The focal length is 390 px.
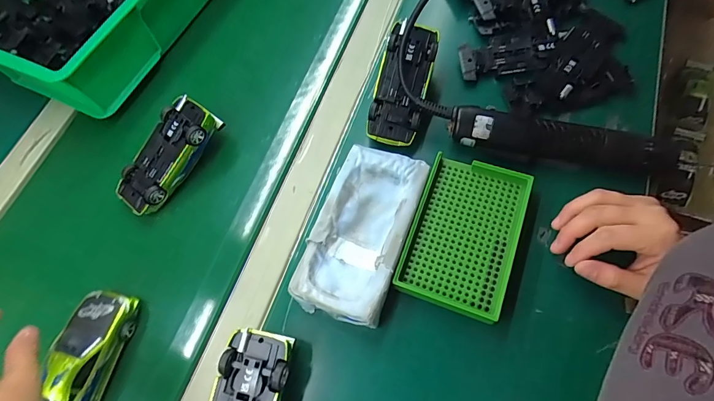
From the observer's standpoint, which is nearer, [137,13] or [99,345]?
[99,345]

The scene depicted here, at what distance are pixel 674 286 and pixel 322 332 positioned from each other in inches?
10.30

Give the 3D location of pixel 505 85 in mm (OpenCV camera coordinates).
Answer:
(161, -124, 419)

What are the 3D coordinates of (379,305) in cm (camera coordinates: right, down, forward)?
(1.9, 8.8, 32.6)

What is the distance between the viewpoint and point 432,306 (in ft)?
1.132

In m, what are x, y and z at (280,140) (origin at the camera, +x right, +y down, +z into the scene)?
(-0.088, -0.070, 0.447)

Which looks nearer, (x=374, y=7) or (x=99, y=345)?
(x=99, y=345)

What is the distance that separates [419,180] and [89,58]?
15.10 inches

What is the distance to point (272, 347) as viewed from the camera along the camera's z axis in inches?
12.31

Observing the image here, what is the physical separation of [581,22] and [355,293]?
0.384 m

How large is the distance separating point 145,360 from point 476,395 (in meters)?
0.355

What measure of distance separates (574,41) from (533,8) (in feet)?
0.200

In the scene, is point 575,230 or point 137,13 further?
point 137,13

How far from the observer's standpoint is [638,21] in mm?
432

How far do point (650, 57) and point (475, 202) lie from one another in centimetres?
24.5

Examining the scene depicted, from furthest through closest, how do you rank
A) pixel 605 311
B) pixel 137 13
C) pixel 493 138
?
pixel 137 13 > pixel 493 138 > pixel 605 311

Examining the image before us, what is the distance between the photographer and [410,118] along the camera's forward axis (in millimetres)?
401

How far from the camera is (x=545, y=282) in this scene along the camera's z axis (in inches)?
13.35

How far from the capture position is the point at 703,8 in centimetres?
71.9

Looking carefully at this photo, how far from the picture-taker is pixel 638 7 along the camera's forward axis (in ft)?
1.450

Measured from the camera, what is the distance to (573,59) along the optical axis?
0.401m

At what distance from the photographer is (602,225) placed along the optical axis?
0.313 m

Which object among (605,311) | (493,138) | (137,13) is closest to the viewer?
(605,311)
